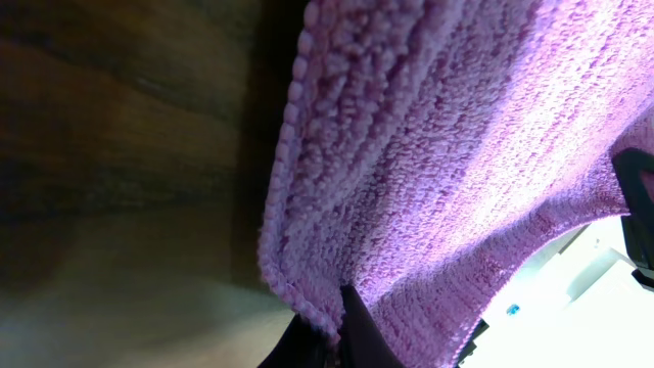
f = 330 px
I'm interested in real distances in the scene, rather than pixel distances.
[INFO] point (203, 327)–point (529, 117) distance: 0.105 m.
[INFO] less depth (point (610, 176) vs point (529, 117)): Point (529, 117).
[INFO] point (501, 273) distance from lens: 0.171 m.
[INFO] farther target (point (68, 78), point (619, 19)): Point (619, 19).
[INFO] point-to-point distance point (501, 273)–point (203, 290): 0.159 m.
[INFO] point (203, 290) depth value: 0.063 m.
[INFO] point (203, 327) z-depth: 0.071 m.
